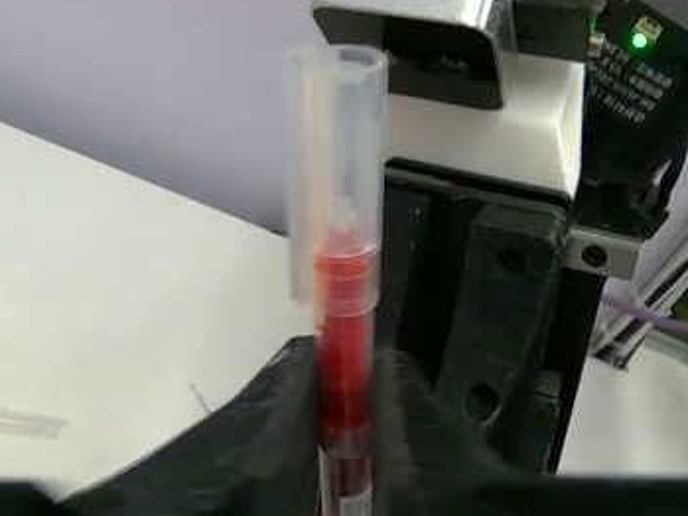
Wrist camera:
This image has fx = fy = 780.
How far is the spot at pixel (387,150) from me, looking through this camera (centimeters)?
20.0 cm
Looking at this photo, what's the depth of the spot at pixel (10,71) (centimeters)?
74.7 cm
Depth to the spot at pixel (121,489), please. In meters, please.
0.079 m
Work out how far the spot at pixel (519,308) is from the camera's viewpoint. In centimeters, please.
17.6 cm
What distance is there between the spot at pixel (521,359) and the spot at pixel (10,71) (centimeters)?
70.1 cm
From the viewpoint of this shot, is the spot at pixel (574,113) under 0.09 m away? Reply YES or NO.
NO
